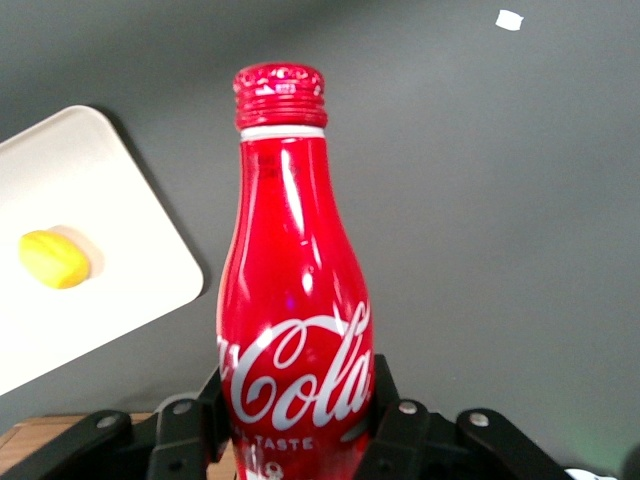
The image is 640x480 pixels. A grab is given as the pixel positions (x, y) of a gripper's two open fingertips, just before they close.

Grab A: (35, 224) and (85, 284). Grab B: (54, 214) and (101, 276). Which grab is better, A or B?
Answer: A

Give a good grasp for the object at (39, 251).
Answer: [[34, 225], [80, 288]]

